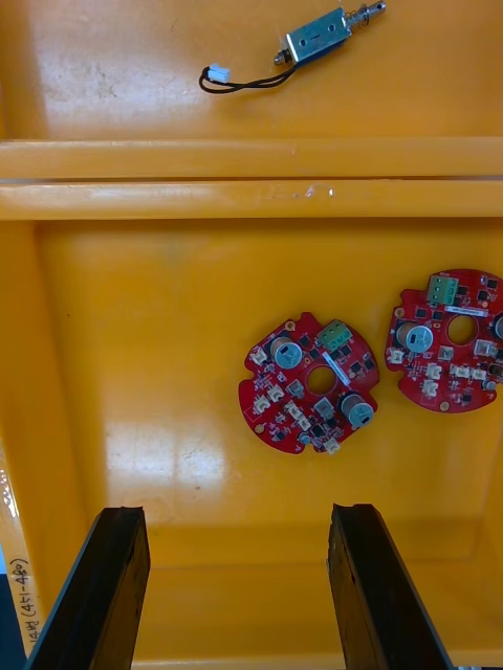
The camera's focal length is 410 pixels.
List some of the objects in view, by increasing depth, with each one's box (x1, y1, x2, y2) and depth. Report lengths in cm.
- yellow plastic bin: [0, 0, 503, 670]; 23.9 cm
- red circuit board: [386, 269, 503, 414]; 25.8 cm
- red circuit board: [239, 312, 379, 454]; 26.4 cm

